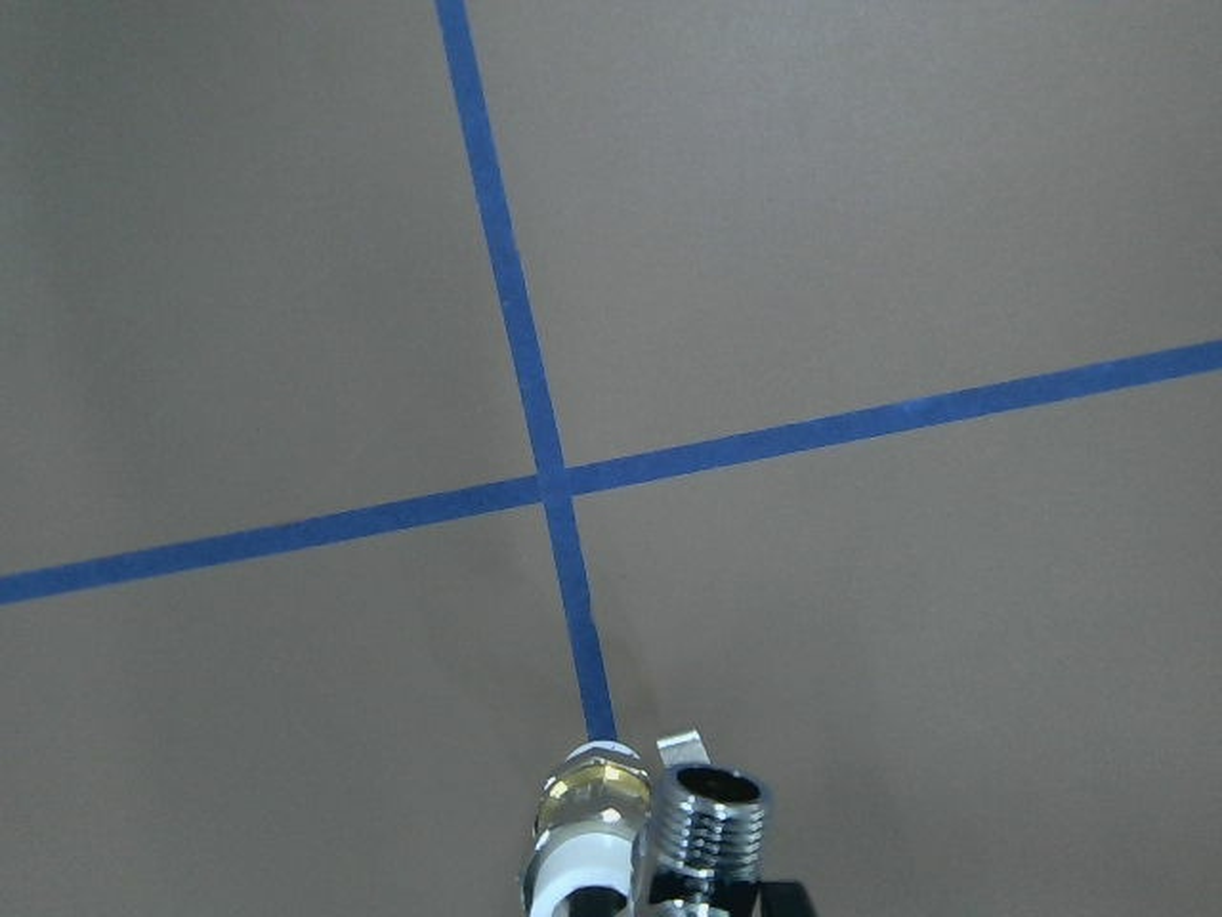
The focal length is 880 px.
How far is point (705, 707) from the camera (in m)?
0.30
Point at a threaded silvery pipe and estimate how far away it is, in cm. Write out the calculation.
Pixel: (701, 839)
Edges: (639, 836), (760, 852)
Span in pixels = √((760 − 639)² + (852 − 836)²) = 122 px
Actual span ≈ 2.1 cm
Distance = focal length × actual span ÷ span in pixels = 880 × 2.1 ÷ 122 = 15.1 cm
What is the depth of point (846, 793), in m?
0.30
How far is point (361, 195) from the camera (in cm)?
30.9
